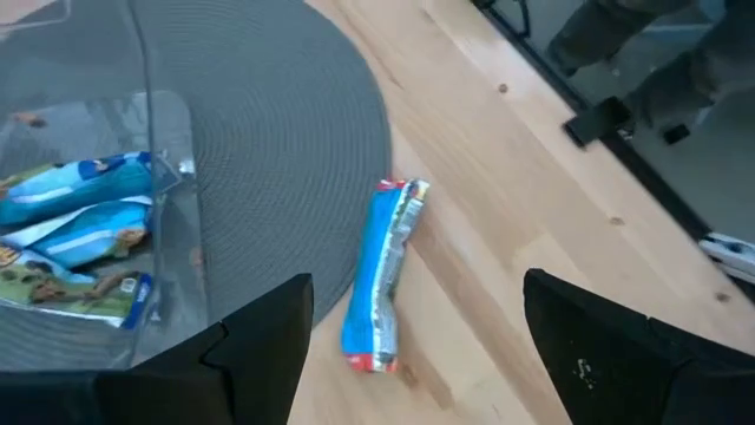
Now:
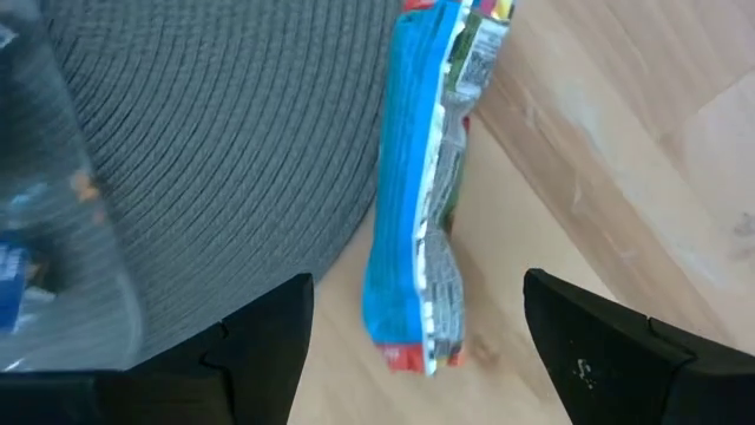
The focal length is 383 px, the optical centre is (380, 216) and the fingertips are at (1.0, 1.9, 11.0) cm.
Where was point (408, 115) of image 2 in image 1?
[374, 236]
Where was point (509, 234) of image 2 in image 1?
[425, 307]
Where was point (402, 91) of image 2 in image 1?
[373, 226]
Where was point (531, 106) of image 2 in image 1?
[437, 240]
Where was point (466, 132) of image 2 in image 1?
[404, 248]
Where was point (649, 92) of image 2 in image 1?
[495, 238]
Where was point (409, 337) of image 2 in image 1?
[366, 349]
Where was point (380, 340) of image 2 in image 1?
[349, 352]
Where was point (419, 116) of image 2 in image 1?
[379, 236]
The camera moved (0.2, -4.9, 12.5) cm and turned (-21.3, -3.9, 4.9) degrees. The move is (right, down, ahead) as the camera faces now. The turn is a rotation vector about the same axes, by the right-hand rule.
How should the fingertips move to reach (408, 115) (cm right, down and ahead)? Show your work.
In image 1: (374, 236)
Lens distortion: small
With the camera's turn undone = (374, 236) rotated by (21.3, 3.9, -4.9) degrees = (396, 89)
Parallax in y = 89 - 115 = -26 px
Pixels from centre = 89 - 216 = -127 px
Depth = (focal length * move down - pixels from centre * move ahead) / parallax = (383 * (-4.9) - (-127) * 12.5) / (-26) = (-1876.7 - (-1587.5)) / (-26) = -289.2 / (-26) = 11.1 cm
Right of the camera = (x - centre x) * depth / focal length = (408 - 380) * 11.1 / 383 = 0.8 cm
Down from the camera = (y - centre y) * depth / focal length = (115 - 216) * 11.1 / 383 = -2.9 cm
Offset = (right, down, depth) - fingertips = (0.8, -2.9, 11.1) - (1.0, 1.9, 11.0) = (-0.2, -4.8, 0.1) cm
Is that point where the fingertips would close? no
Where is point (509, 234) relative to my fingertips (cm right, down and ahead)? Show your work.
In image 1: (425, 307)
Lens distortion: small
With the camera's turn undone = (425, 307) rotated by (21.3, 3.9, -4.9) degrees = (452, 158)
Parallax in y = 158 - 234 = -76 px
Pixels from centre = 158 - 216 = -58 px
Depth = (focal length * move down - pixels from centre * move ahead) / parallax = (383 * (-4.9) - (-58) * 12.5) / (-76) = (-1876.7 - (-725)) / (-76) = -1151.7 / (-76) = 15.2 cm
Right of the camera = (x - centre x) * depth / focal length = (509 - 380) * 15.2 / 383 = 5.1 cm
Down from the camera = (y - centre y) * depth / focal length = (234 - 216) * 15.2 / 383 = 0.7 cm
Offset = (right, down, depth) - fingertips = (5.1, 0.7, 15.2) - (1.0, 1.9, 11.0) = (4.1, -1.2, 4.2) cm
Is that point where the fingertips would close? no
